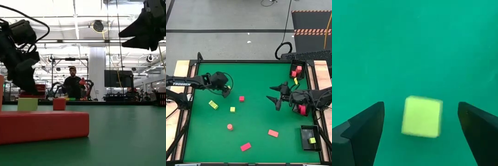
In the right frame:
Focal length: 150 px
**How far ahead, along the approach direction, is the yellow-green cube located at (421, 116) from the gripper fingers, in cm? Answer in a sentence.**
The fingertips would come level with the yellow-green cube located at (421, 116) after a forward move of 1.2 centimeters.

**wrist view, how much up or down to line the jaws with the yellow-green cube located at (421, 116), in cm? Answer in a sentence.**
In the wrist view, the vertical jog that puts the tool tip in line with the yellow-green cube located at (421, 116) is 1.3 centimeters down.

